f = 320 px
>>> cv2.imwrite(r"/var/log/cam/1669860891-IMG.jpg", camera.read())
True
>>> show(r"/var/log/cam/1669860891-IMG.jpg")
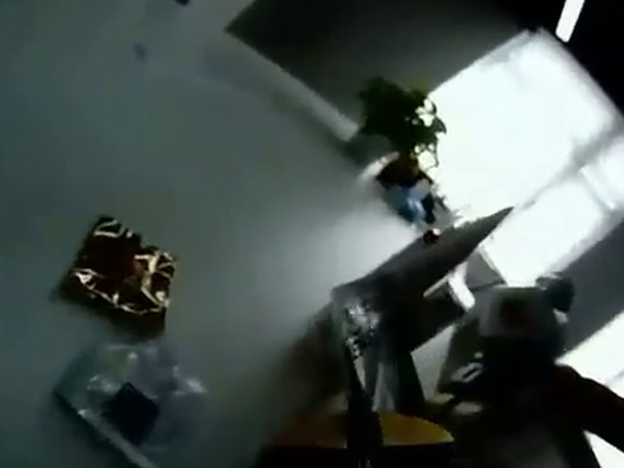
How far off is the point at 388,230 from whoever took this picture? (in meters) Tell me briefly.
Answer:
Around 0.717 m.
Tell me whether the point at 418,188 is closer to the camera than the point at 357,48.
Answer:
Yes.
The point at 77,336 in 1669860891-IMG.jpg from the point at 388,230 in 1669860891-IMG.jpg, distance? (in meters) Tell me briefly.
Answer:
roughly 0.665 m
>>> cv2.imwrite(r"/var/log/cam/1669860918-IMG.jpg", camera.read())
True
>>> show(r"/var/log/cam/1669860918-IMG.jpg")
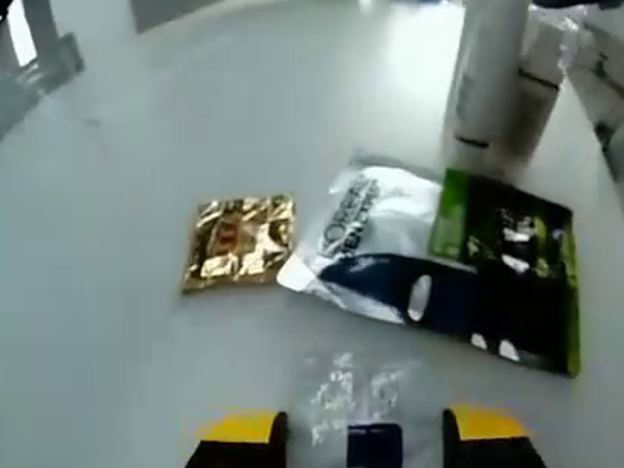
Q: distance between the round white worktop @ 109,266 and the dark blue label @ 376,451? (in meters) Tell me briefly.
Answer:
0.188 m
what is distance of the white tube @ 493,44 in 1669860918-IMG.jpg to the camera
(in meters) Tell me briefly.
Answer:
Estimated at 0.123 m.
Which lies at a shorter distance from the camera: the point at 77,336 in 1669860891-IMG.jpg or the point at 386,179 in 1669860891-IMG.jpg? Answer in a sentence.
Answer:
It's the point at 77,336 in 1669860891-IMG.jpg.
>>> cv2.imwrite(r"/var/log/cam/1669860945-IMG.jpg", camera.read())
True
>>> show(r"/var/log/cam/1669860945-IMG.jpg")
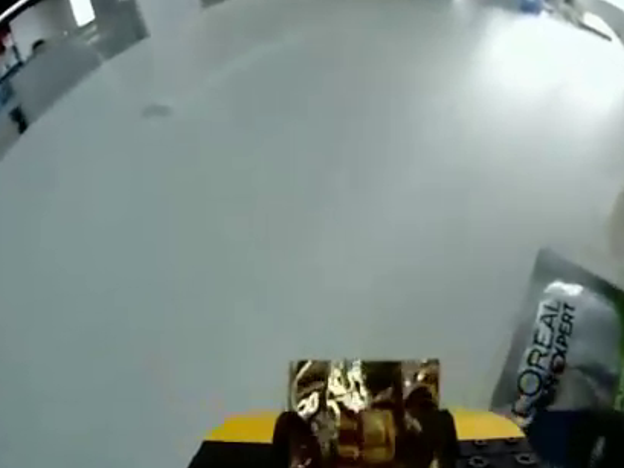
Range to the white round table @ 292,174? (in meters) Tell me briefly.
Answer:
0.207 m or so.
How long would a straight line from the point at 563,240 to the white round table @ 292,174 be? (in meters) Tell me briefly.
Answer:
Best guess: 0.174 m.
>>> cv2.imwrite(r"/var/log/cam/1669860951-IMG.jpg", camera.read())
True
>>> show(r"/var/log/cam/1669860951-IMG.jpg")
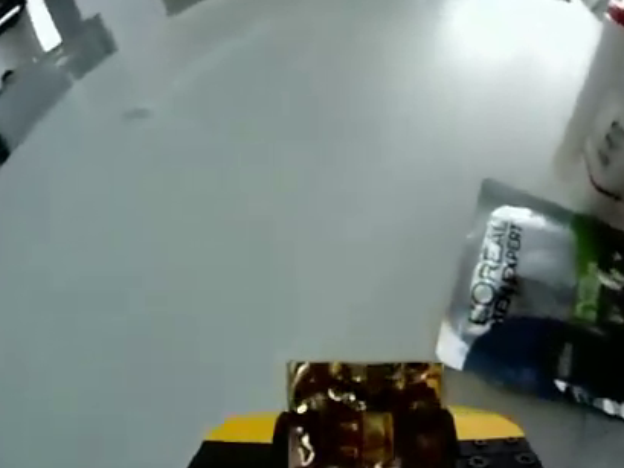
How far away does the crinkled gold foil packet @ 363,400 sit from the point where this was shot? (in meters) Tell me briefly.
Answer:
Approximately 0.115 m.
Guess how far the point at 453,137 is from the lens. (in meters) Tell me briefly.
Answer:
Depth: 0.205 m.
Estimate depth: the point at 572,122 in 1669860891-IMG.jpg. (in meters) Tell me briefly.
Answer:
Depth: 1.788 m.
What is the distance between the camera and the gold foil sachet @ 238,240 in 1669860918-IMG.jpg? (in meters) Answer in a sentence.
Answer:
I'd estimate 0.179 m.
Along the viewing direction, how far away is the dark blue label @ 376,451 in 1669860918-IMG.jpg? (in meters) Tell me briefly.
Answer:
Estimated at 0.100 m.
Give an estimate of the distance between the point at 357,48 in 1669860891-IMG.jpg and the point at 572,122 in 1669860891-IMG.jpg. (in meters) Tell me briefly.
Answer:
Around 1.829 m.
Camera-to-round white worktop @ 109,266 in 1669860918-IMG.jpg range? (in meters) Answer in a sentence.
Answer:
The depth is 0.182 m.
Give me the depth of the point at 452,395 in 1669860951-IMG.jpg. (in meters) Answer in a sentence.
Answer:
It's roughly 0.116 m from the lens.
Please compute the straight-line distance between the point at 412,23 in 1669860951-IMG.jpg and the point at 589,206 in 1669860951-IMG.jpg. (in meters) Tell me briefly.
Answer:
Somewhere around 0.343 m.
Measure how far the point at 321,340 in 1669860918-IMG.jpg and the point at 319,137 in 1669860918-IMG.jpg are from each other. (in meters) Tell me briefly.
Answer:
0.156 m or so.
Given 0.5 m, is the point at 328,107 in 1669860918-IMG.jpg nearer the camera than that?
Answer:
Yes.
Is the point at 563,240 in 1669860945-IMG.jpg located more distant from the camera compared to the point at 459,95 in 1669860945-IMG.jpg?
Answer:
No.
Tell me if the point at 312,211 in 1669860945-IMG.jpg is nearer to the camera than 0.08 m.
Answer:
No.
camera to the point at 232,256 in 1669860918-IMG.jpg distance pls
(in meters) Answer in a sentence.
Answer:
It's roughly 0.172 m from the lens.
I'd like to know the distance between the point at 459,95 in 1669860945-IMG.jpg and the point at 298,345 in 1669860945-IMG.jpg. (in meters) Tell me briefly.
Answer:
Somewhere around 0.250 m.
